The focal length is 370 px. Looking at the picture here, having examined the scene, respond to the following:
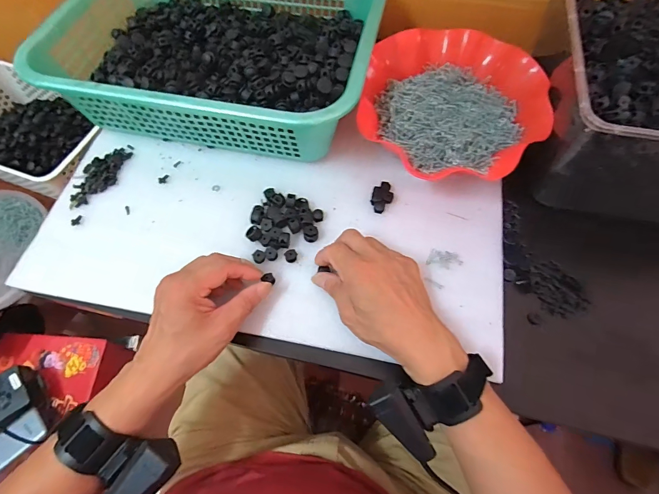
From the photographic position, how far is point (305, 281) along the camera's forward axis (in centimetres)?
40.1

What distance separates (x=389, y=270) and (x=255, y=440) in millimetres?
298

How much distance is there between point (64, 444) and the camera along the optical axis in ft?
0.973

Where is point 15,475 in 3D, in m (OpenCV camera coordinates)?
(-0.248, 0.181, 0.294)

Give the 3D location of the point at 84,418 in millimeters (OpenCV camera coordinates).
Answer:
(-200, 140, 303)

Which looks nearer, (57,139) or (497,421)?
(497,421)

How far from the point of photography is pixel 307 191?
0.450 metres

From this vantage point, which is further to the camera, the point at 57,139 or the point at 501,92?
the point at 57,139

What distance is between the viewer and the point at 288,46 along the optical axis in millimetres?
466

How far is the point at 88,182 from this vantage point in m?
0.459

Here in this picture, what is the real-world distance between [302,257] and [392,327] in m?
0.134

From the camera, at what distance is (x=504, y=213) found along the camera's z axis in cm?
43.6

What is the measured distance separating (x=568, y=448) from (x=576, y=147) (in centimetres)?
97.8

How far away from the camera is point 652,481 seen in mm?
999

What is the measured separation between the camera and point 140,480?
0.978ft

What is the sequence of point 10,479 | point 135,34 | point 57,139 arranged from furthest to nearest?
point 57,139 → point 135,34 → point 10,479

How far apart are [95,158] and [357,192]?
1.090ft

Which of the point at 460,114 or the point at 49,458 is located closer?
the point at 49,458

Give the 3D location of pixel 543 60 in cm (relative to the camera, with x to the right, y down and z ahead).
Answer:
(29.7, -25.9, 51.6)

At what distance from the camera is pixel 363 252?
0.353m

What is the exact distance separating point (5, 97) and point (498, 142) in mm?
971

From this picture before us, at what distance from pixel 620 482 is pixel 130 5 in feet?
5.074

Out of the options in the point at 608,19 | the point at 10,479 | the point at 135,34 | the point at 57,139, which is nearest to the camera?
the point at 10,479
